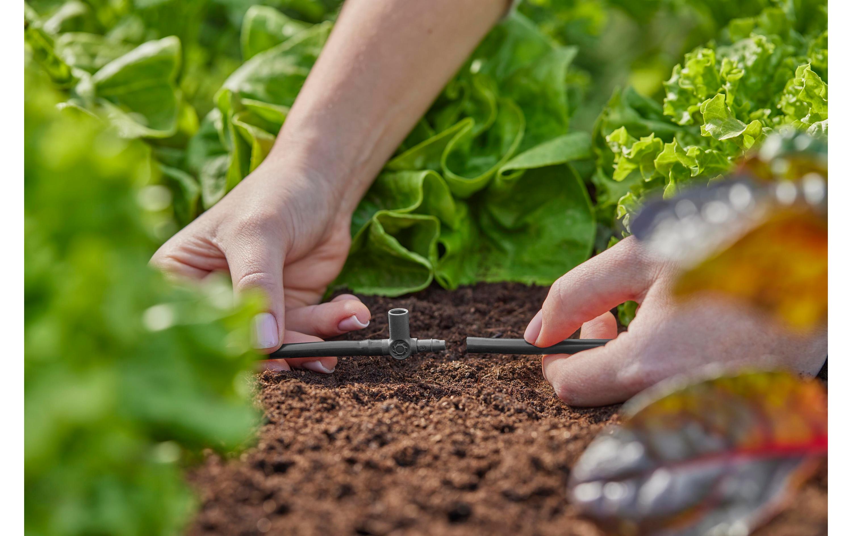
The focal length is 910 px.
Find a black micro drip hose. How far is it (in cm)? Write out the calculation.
Position in the image: (530, 349)
Edges: (469, 345), (610, 340)
Apparent span = sqrt((610 - 469)^2 + (345 - 340)^2) = 141 px
Actual span: about 5.6 cm
Depth = focal length * actual span / apparent span = 910 * 5.6 / 141 = 36.1 cm
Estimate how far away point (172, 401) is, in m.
0.237
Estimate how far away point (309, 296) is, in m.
0.450
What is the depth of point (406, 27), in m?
0.463
